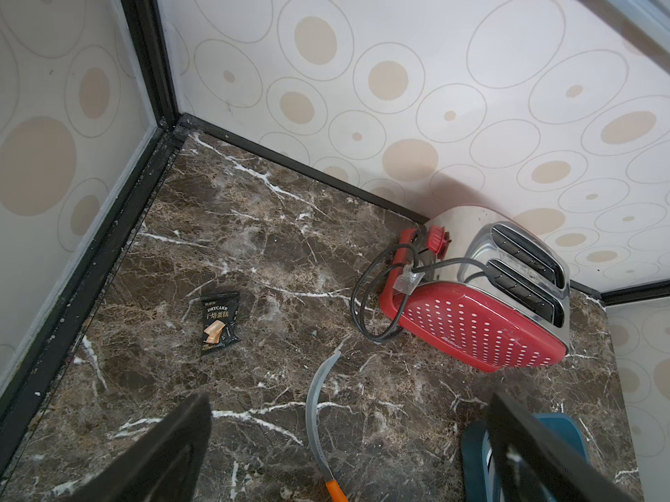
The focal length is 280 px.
What depth would a depth sensor at the camera report for the spot at (498, 384)? Report lengths in meters.

0.558 meters

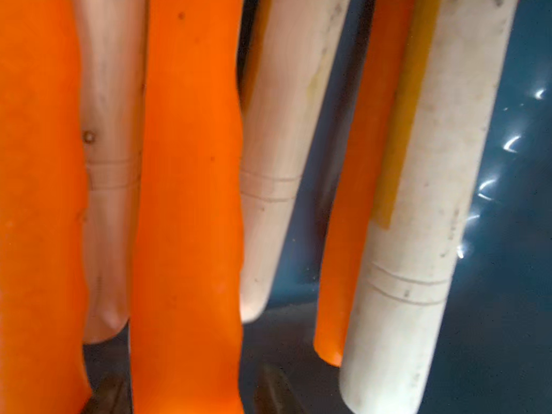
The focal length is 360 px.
What depth would a depth sensor at the camera report for the spot at (14, 320)? Report lengths in meters.

0.060 meters

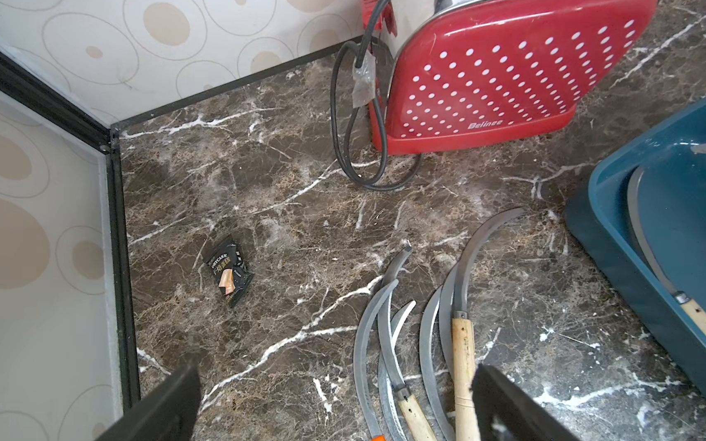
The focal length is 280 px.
What depth would a depth sensor at the camera report for the spot at (84, 316)? Report lengths in meters.

0.373 meters

